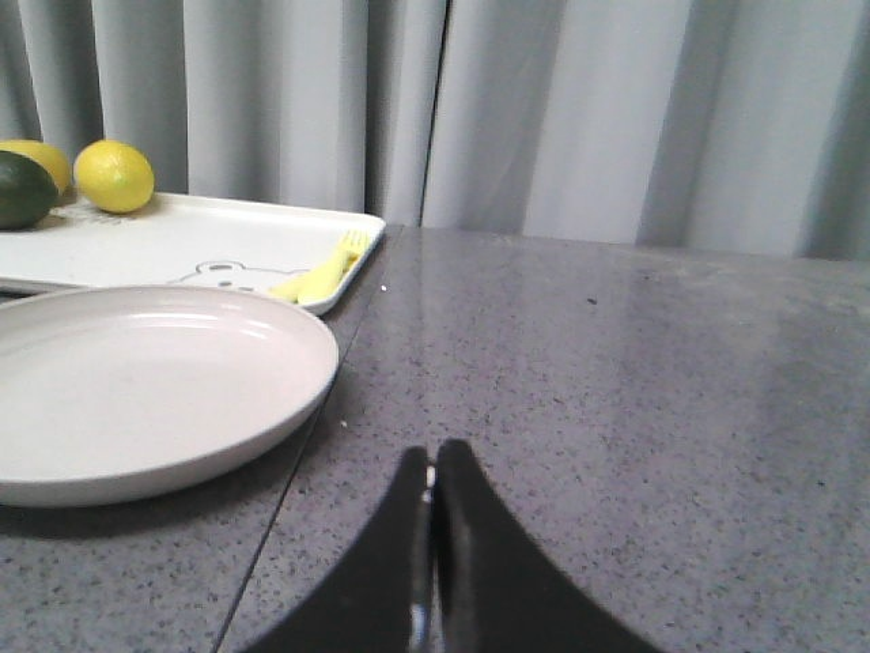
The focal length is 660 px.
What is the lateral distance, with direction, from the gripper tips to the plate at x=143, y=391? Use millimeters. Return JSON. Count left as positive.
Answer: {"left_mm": 147}
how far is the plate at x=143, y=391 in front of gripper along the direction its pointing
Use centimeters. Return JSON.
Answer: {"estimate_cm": 20.6}
